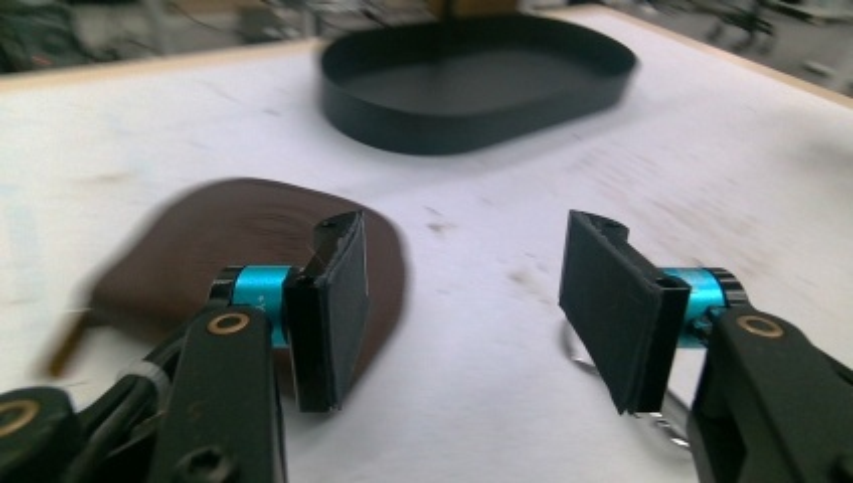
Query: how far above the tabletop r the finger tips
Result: 3 inches
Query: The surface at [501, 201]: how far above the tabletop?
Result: 0 inches
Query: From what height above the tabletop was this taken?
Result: 6 inches
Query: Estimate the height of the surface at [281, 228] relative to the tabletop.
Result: 1 inch
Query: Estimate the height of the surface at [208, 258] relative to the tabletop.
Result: 1 inch
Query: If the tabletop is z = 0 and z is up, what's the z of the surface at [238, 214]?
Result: 1 inch
